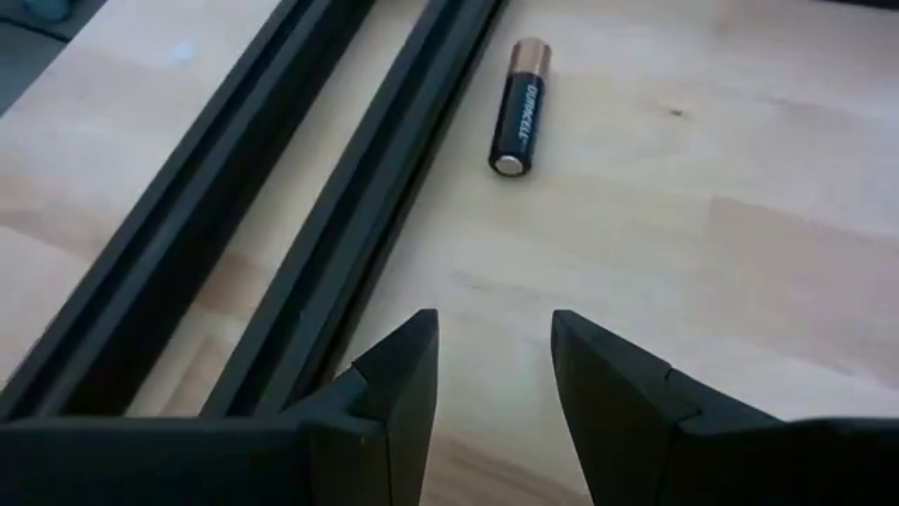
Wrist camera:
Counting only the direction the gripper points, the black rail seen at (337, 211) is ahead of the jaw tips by 3.5 cm.
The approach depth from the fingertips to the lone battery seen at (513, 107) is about 6.1 cm.
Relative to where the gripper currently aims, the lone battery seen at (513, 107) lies 0.9 cm to the right and 5.1 cm up.
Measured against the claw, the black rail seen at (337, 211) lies left.
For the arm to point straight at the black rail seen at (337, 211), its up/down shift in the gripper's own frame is 2.2 cm up.
